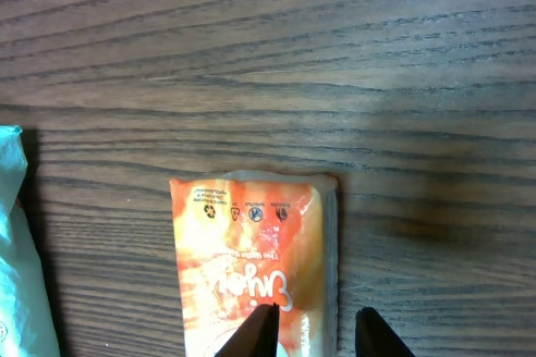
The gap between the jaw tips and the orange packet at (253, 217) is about 38 millimeters.
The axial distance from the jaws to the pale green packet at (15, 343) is 34 millimeters.
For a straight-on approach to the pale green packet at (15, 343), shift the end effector 127 millimeters to the left and 46 millimeters down.
